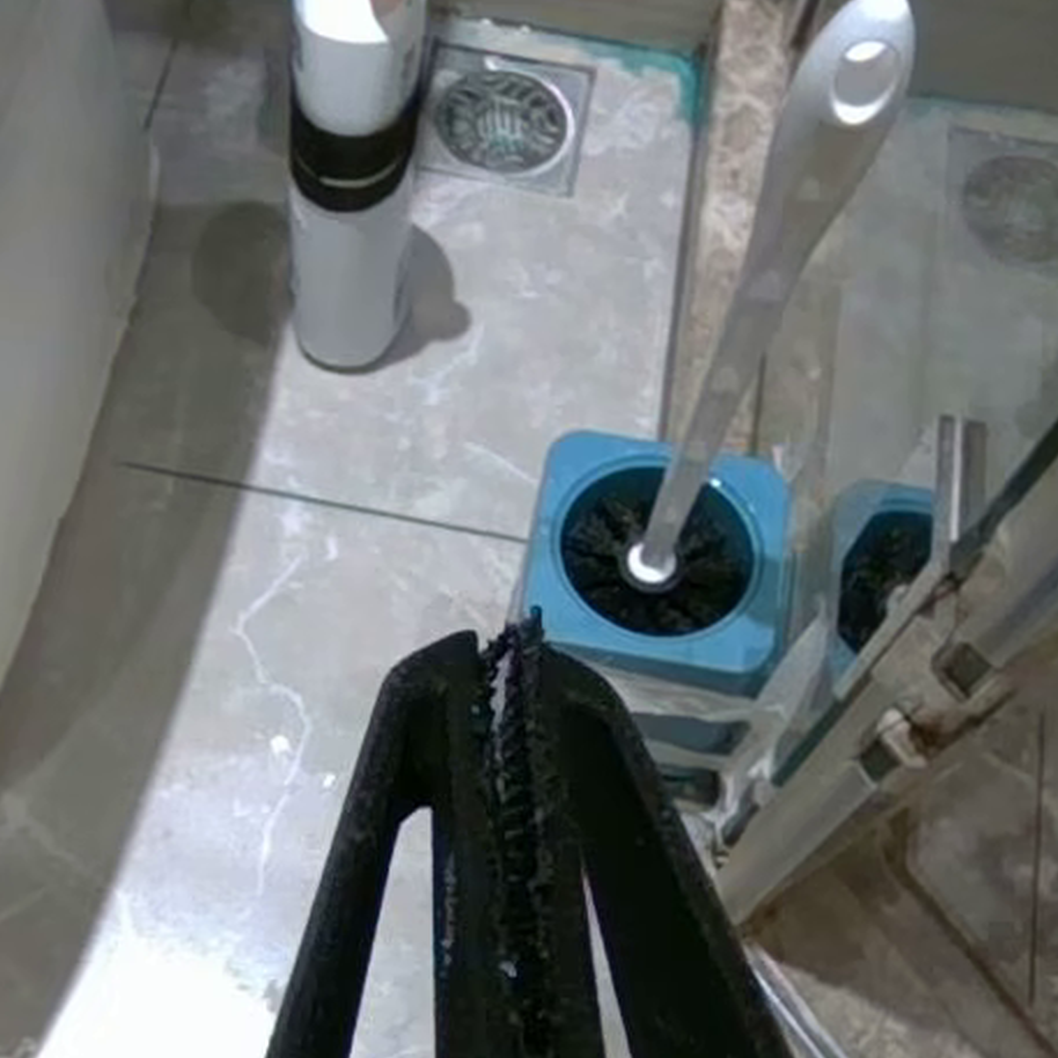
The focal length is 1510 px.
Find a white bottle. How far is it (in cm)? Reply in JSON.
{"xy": [364, 8], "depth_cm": 66.3}
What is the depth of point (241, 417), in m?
0.836
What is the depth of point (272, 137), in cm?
91.6
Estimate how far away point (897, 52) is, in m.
0.378
